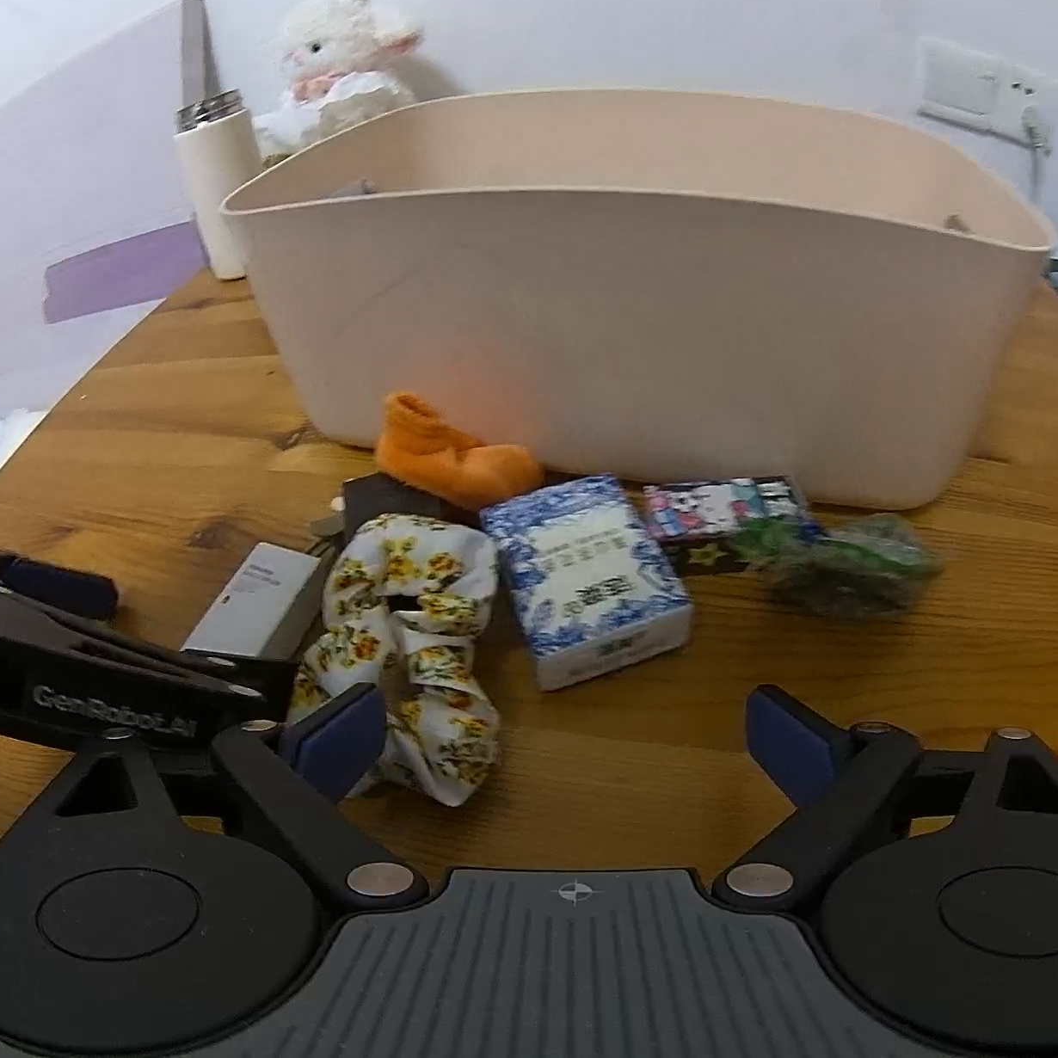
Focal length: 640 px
Does the floral scrunchie appear to the left or to the right of the beige plastic bin near (628,283) in the frame?
Answer:
left
With the blue-and-white patterned box near (599,598) as the goal, is the required motion of the small white box near (265,609) to the left or to the right in the image?
Answer:
right
Estimate the width of the blue-and-white patterned box near (599,598): is it below 4 inches? True or false?
Answer:
True
Image-space vertical direction needed to move the blue-and-white patterned box near (599,598) onto the beige plastic bin near (628,283): up or down?
Answer:
up
